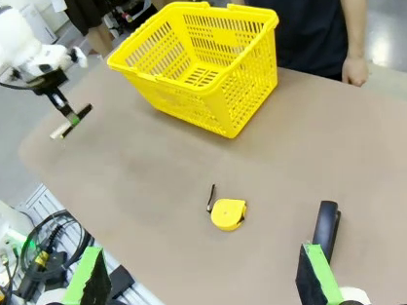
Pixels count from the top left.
[request] Am I right that the yellow tape measure at (228, 214) is wider than 84 mm?
[reply] No.
[request] distance from camera to the black stapler at (327, 227)? Use mm.
[reply] Roughly 513 mm.
[request] What's the depth to the yellow tape measure at (228, 214)? Use mm.
[reply] The yellow tape measure at (228, 214) sits about 630 mm away.
